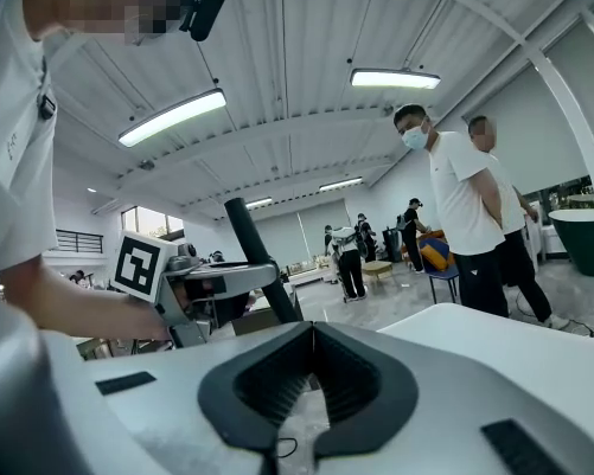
**Which is closer to the camera if you compare the spot at pixel <460, 231> and the spot at pixel <163, 316>? Answer in a sentence.**
It looks like the spot at pixel <163, 316> is nearer.

**Is it the spot at pixel <391, 78> or the spot at pixel <358, 117> that's closer to the camera? Tell me briefly.**
Closer: the spot at pixel <391, 78>

**Report the depth value at the spot at pixel <446, 123>. Tell me briefly.**
7.3 ft, roughly.

**Is the spot at pixel <357, 284> farther from the camera than the spot at pixel <377, 87>, or is it the other way around? Tell me briefly.**
Probably the spot at pixel <357, 284>.

